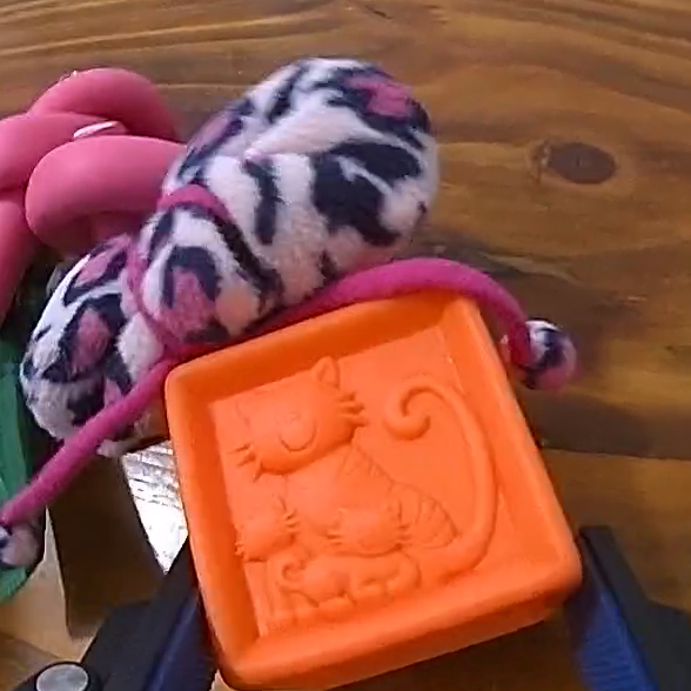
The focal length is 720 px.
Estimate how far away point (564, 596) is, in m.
0.097
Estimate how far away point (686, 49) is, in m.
0.200
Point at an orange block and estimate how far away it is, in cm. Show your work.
Location: (369, 501)
Opposite edges: (305, 320), (415, 660)
Apparent span = √((415 - 305)² + (660 - 320)²) = 357 px
Real span ≈ 5.3 cm
Distance = focal length · real span / apparent span = 720 · 5.3 / 357 = 10.7 cm
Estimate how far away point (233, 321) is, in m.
0.110
